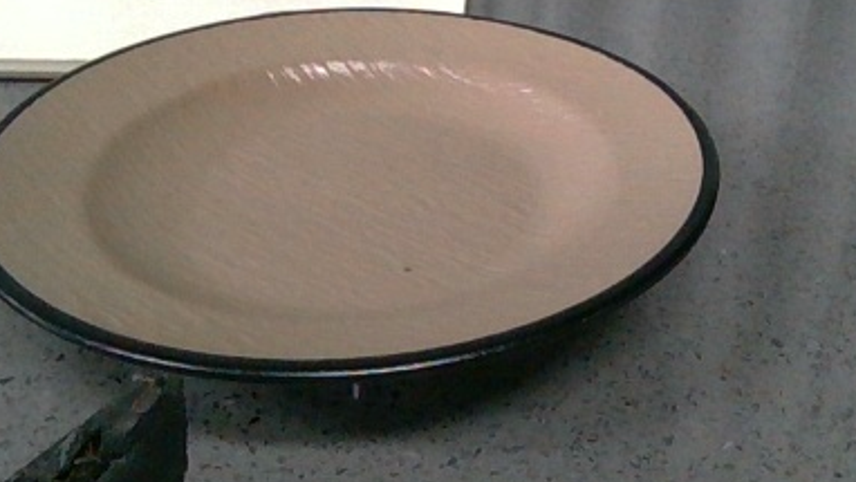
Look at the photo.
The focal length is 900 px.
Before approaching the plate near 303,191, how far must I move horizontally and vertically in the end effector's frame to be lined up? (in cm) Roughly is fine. Left: 6 centimeters and down: 8 centimeters.
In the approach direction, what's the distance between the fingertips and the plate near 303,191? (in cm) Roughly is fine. 20 centimeters.
